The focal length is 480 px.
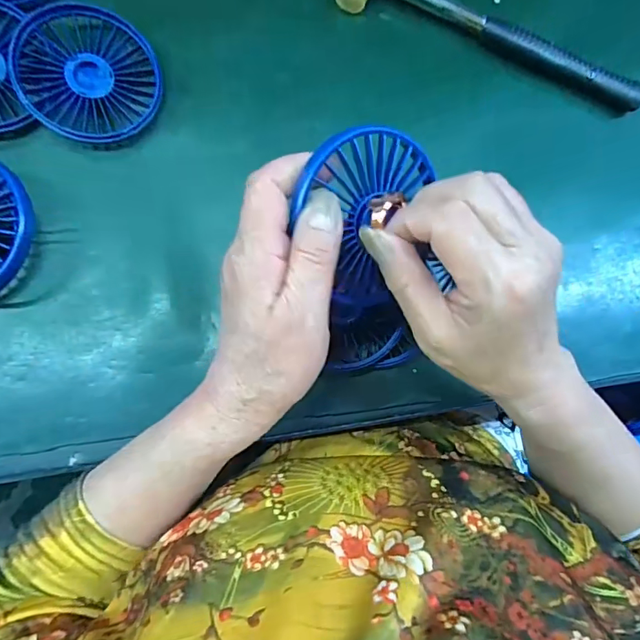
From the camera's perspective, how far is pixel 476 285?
20.0cm

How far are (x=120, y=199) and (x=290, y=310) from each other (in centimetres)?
20.3

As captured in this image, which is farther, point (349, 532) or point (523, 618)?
point (349, 532)

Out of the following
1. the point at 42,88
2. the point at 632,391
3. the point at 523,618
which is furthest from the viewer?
the point at 632,391

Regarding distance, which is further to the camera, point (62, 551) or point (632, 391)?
point (632, 391)

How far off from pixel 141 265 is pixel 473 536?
10.56 inches

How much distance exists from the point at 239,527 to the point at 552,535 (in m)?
0.155

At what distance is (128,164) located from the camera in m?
0.356

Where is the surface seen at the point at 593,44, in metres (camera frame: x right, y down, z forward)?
(0.216, -0.216, 0.378)

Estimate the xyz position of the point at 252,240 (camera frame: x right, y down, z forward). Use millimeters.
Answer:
(-29, -34, 215)

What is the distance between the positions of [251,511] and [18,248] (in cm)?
21.1

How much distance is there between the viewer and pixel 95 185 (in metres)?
0.351

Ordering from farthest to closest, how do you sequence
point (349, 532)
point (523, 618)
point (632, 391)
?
point (632, 391)
point (349, 532)
point (523, 618)

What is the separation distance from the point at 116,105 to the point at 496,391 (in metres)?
0.308

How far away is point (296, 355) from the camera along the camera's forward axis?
213 mm

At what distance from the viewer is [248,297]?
0.209 m

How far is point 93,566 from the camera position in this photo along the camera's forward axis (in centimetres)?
25.4

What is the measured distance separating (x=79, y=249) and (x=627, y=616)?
0.374 meters

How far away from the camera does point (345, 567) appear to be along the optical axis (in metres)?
0.208

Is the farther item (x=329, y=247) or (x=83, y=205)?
(x=83, y=205)

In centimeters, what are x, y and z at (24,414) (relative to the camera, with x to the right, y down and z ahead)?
(-19.1, 6.3, 32.4)

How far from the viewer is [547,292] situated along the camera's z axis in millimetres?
209

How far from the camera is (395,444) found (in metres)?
0.352
